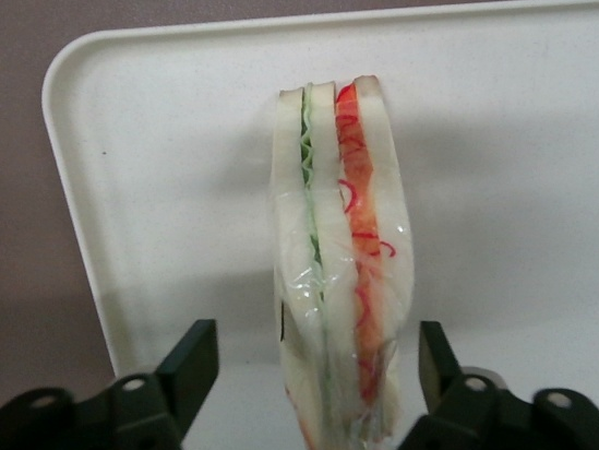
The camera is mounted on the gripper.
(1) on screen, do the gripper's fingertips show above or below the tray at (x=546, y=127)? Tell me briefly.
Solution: The gripper's fingertips appear below the tray at (x=546, y=127) in the photo.
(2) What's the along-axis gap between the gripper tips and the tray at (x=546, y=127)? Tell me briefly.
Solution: 6.5 centimeters.
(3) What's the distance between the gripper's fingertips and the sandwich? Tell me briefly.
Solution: Close to 3.5 centimeters.
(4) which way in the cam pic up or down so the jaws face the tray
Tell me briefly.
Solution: Up, in the camera frame.
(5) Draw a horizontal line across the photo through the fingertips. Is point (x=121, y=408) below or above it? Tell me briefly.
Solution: In the photo, point (x=121, y=408) is below the fingertips.
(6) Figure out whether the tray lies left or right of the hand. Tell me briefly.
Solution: Right, as far as I can tell.
